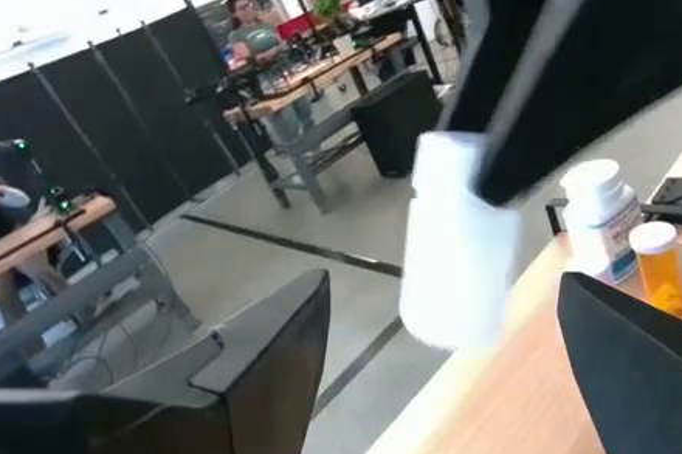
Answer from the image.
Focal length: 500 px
Prompt: Does pushing the gripper 80 millimetres ahead make its fingertips overshoot the white cap at (651,236)?
A) No
B) Yes
Response: A)

Prompt: Measured from the camera's view, what's the offset of the white bottle at (600,214) from the white cap at (651,236) in left/right, up/down and forward/back?
Response: Left by 15 millimetres, up by 13 millimetres, forward by 45 millimetres

